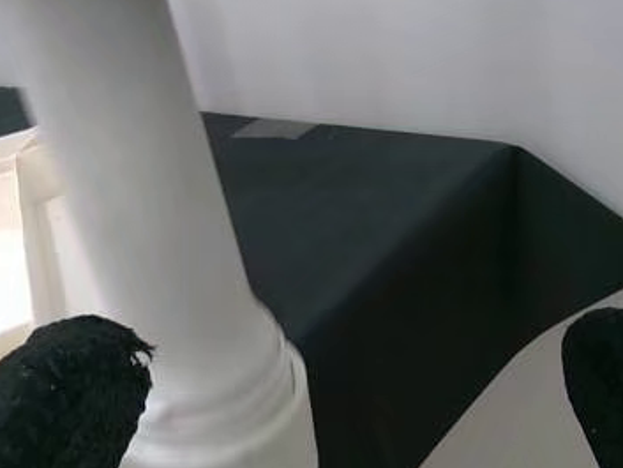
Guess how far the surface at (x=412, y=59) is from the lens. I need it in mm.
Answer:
482
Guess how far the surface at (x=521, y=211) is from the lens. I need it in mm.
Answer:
478
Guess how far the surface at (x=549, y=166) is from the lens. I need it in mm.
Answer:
457
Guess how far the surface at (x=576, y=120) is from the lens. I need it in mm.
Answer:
426
